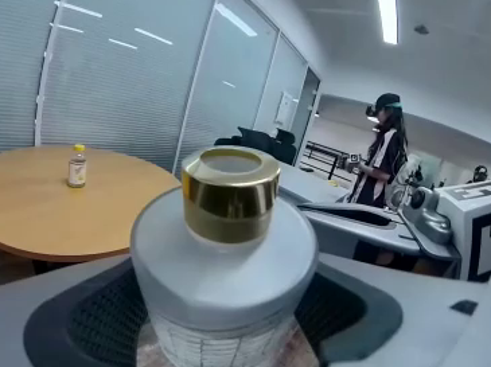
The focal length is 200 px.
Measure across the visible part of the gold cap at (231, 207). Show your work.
Physical size ≈ 2.9 cm
Endpoints: (231, 147), (231, 242)
Size in pixels = 242 - 147 = 95 px
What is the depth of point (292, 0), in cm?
227.5
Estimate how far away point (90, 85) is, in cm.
113.5
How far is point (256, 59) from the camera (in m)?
2.176
